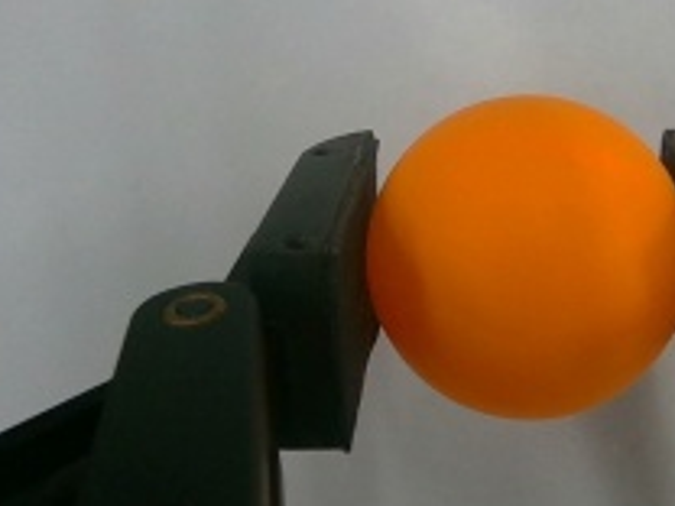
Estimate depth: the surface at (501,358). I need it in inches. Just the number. 3.4
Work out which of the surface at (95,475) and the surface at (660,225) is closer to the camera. surface at (95,475)
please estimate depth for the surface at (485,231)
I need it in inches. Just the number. 3.4
